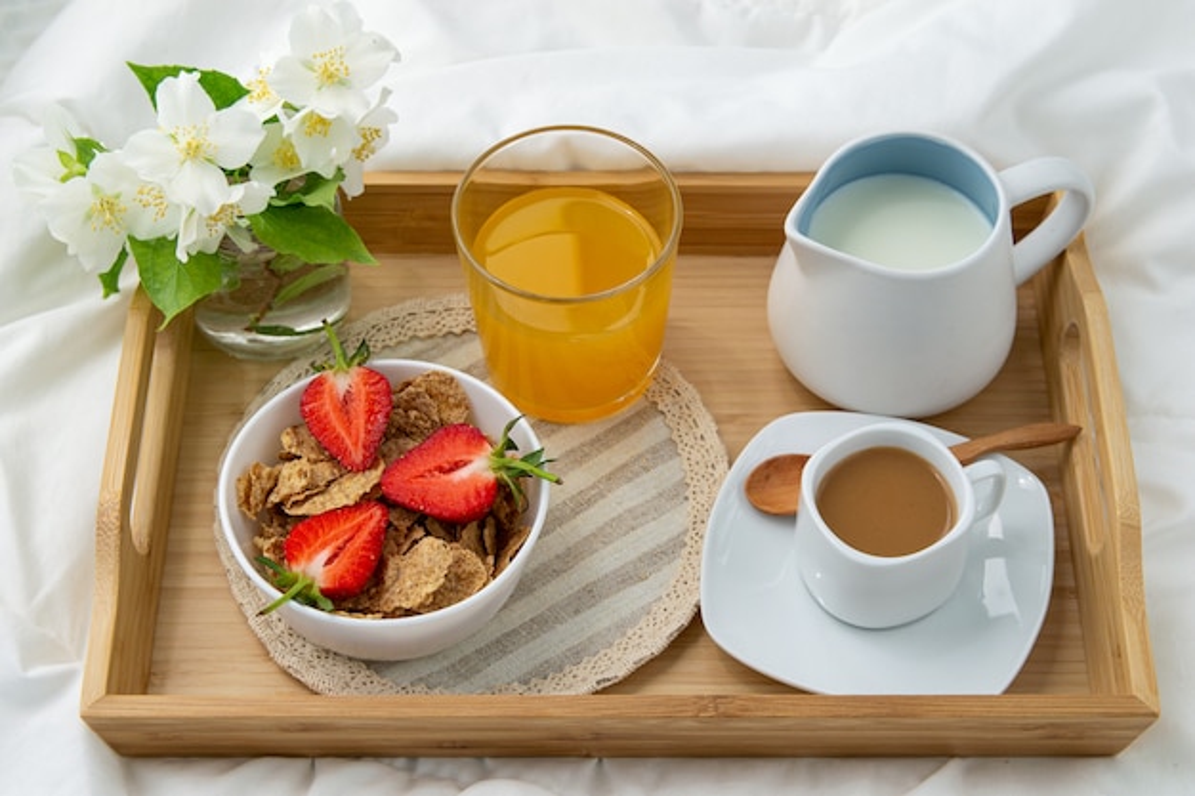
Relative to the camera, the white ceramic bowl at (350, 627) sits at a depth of 96.2 cm.
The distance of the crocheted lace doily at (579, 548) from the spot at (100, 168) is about 23.6 cm.
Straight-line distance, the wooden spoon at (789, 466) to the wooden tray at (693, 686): 9.5 cm.
